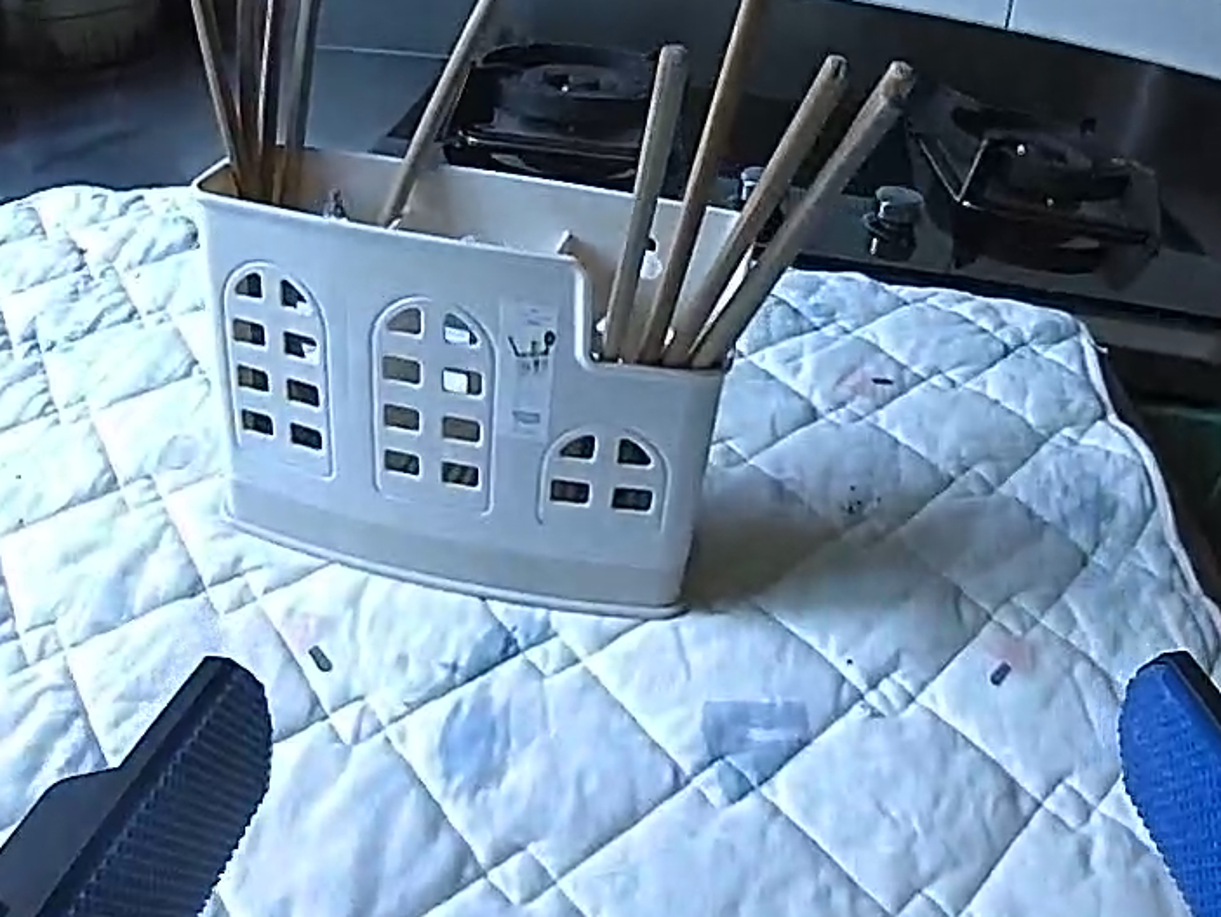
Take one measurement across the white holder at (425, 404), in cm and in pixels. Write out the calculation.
Real size ≈ 15.7 cm
Edge pixels: (419, 580), (473, 169)
Size in the image = √((473 − 419)² + (580 − 169)²) = 415 px
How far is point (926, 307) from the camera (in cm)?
67.0
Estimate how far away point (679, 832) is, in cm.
31.6
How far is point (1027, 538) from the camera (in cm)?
47.2
